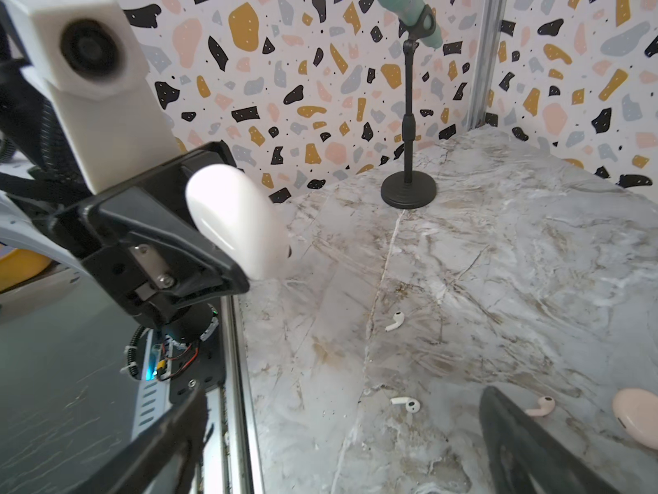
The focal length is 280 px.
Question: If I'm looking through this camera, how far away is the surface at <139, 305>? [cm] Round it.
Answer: 17 cm

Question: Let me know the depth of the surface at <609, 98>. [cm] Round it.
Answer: 47 cm

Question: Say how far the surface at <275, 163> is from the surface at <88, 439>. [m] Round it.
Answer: 0.54 m

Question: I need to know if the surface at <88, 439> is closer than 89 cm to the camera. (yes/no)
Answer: yes

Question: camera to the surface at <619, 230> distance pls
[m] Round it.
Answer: 0.41 m

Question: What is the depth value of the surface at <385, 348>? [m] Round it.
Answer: 0.37 m

